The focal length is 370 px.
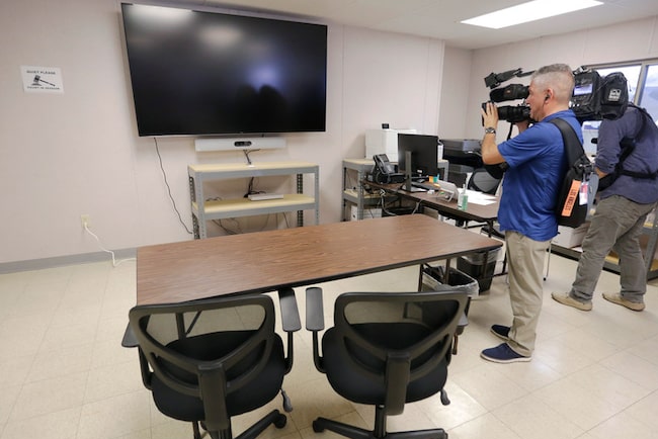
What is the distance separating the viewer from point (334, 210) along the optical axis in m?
4.99

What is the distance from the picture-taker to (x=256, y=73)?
4.03 m

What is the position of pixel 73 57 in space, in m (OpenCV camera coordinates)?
(-2.30, -1.46, 3.51)

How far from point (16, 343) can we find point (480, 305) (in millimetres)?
3379

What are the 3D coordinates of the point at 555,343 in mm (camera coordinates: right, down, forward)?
(1576, 864, 2532)

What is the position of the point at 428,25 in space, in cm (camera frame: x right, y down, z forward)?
(117, -225, 440)

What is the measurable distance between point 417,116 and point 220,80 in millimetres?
2752

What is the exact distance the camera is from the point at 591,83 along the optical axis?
2103 millimetres

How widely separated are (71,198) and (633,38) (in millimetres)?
5869

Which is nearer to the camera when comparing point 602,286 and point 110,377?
point 110,377

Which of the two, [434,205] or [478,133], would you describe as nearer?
[434,205]

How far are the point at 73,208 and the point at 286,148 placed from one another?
2292mm

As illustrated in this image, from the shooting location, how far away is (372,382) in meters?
1.39

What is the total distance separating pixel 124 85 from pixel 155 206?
1.22m

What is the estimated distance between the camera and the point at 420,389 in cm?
137

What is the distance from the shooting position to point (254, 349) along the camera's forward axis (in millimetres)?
1315

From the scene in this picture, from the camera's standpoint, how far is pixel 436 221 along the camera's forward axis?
2437 millimetres

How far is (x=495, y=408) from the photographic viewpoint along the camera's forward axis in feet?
6.40

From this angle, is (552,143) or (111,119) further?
(111,119)

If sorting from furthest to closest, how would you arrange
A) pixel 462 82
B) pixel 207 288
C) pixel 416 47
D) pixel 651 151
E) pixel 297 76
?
pixel 462 82 → pixel 416 47 → pixel 297 76 → pixel 651 151 → pixel 207 288

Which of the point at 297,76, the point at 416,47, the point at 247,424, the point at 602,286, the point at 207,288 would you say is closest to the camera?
the point at 207,288

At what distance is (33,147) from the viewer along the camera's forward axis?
3.53 meters

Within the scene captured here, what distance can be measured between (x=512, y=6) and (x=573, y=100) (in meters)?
1.90
